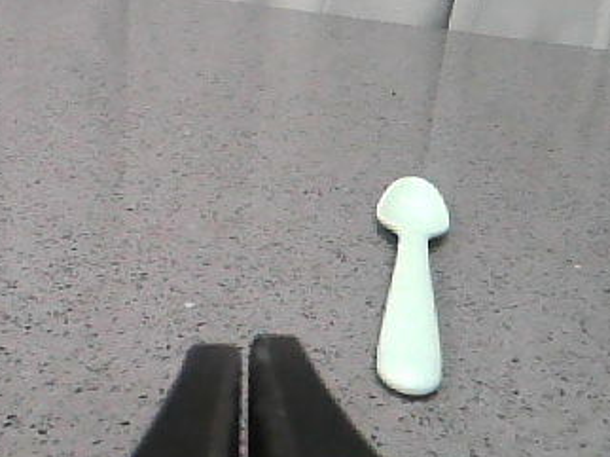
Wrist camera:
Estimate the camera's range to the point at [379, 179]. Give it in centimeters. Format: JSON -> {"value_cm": 48.6}
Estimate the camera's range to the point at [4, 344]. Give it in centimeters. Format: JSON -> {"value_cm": 31.7}
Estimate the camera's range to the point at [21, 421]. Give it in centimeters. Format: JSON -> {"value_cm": 28.4}
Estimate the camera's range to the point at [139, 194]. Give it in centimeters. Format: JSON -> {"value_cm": 43.2}
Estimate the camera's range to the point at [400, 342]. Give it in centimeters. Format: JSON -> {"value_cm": 33.9}
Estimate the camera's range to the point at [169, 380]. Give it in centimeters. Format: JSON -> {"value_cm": 31.1}
